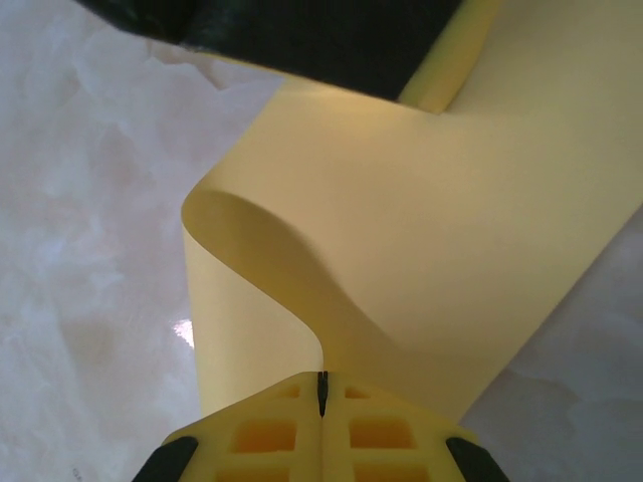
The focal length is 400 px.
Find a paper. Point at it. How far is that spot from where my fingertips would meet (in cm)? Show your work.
Where the fingertips would meet: at (324, 394), depth ≈ 9.3 cm
Paper: at (423, 238), depth ≈ 10.7 cm
Forward = object depth − fingertip depth = 10.7 − 9.3 = 1.4 cm
Right of the fingertips ≈ 2.7 cm
Down from the fingertips ≈ -3.7 cm
Total distance = √(forward² + right² + down²) = √(1.4² + 2.7² + (-3.7)²) = 4.8 cm
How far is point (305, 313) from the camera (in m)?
0.11
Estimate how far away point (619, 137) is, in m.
0.09
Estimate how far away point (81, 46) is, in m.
0.15
